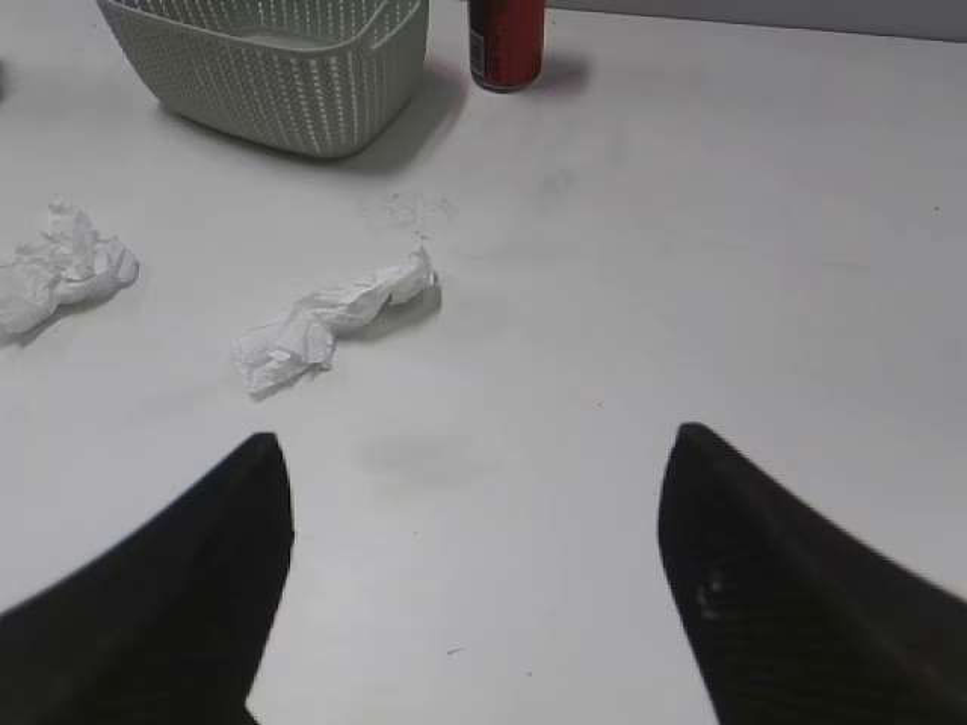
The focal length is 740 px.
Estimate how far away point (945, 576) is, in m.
0.321
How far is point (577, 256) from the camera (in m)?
0.446
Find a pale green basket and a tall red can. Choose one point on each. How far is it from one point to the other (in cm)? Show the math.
Pale green basket: at (271, 67), depth ≈ 44.6 cm
Tall red can: at (503, 43), depth ≈ 52.8 cm
Offset across the image ≈ 14.9 cm
Depth offset = 52.8 − 44.6 = 8.2 cm
Straight-line distance = √(offset across the image² + depth offset²) = √(14.9² + 8.2²) = 17.0 cm
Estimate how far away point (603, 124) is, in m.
0.528
